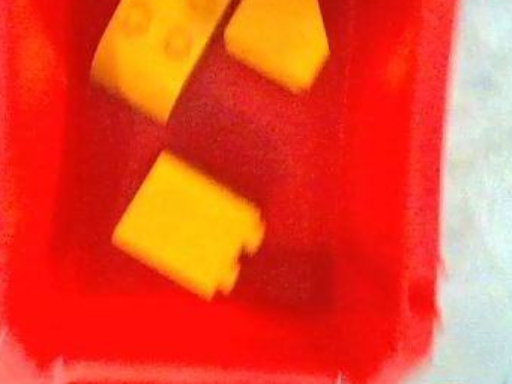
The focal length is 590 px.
A horizontal scan of the image sees the yellow brick near <275, 33> before the yellow lego near <185, 224>. At which edge, left or right, does the scan finish?
Answer: left
Suppose a tracker confused the two and placed the yellow lego near <185, 224> at the yellow brick near <275, 33>'s location. In the image, is its error toward the left or right?
Answer: right
